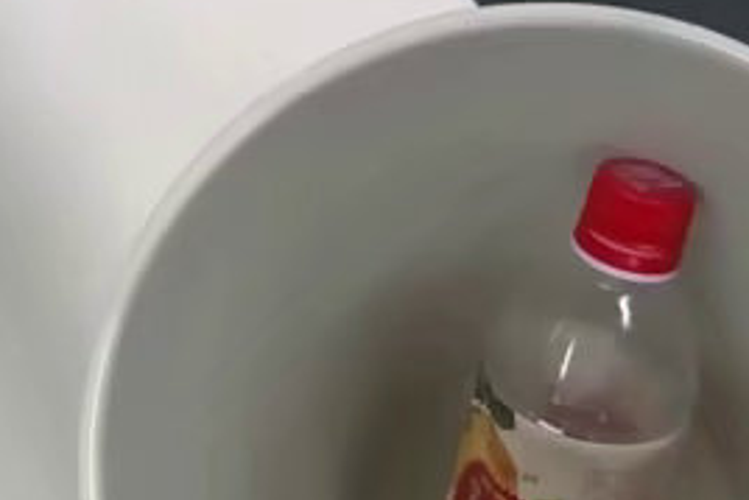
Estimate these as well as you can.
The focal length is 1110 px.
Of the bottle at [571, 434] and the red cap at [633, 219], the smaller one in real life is the red cap.
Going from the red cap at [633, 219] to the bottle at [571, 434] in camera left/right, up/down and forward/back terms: 16 millimetres to the left, 62 millimetres down and 12 millimetres forward.
